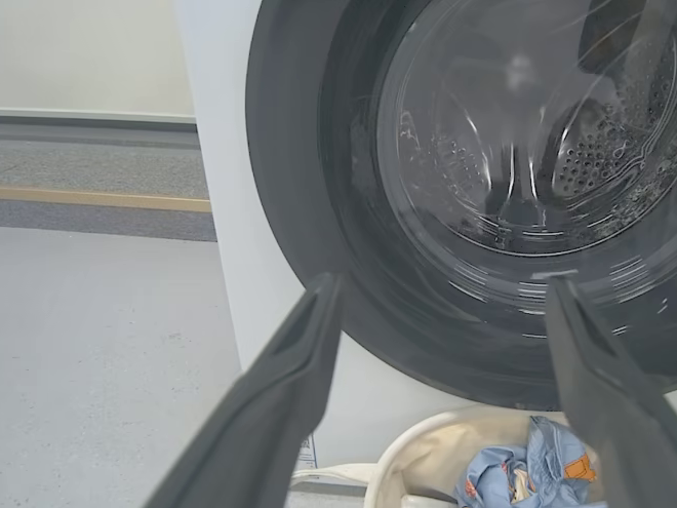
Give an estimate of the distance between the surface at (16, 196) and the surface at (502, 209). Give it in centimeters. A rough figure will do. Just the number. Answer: 133
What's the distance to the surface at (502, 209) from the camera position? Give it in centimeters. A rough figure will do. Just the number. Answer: 44
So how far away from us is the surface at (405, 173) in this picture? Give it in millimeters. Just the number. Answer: 437
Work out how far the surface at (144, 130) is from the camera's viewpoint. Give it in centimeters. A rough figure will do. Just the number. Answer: 161
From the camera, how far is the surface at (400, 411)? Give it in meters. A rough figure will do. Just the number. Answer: 0.56
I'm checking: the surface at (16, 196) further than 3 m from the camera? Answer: No
